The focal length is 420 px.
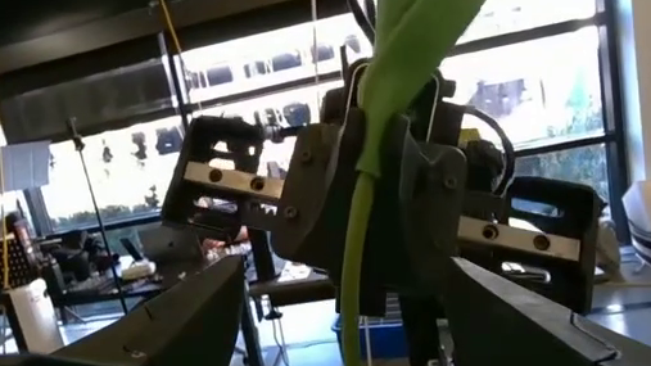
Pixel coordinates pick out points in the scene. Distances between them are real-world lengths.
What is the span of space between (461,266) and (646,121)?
3337 millimetres

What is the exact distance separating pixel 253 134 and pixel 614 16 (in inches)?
136.34

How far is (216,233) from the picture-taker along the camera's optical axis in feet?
0.626

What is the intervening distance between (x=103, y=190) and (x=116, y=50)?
112.6 cm

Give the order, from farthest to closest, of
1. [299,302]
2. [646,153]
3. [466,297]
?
[646,153]
[299,302]
[466,297]

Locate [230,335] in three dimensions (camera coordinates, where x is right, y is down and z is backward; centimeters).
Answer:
(-2.1, 3.3, -8.8)

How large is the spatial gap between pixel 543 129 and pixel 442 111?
3381 mm

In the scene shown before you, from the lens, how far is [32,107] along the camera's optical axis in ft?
10.829

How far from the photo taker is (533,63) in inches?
122.37

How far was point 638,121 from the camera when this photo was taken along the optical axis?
2767 mm

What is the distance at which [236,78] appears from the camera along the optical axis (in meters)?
3.265

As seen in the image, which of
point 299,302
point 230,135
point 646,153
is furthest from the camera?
point 646,153

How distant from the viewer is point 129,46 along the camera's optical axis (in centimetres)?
319.2

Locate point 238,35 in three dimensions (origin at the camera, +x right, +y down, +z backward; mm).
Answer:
(-668, -1120, -3178)

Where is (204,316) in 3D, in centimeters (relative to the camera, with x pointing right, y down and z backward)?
(-2.2, 2.4, -7.2)

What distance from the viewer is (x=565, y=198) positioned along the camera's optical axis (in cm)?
18.2

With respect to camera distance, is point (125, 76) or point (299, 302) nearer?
point (299, 302)

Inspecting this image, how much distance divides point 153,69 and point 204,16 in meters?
0.586

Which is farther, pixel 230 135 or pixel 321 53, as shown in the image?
pixel 321 53

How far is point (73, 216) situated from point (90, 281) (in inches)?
63.35

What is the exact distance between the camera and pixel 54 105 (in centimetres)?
329.4

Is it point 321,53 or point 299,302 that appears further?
point 321,53

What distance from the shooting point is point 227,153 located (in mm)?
193
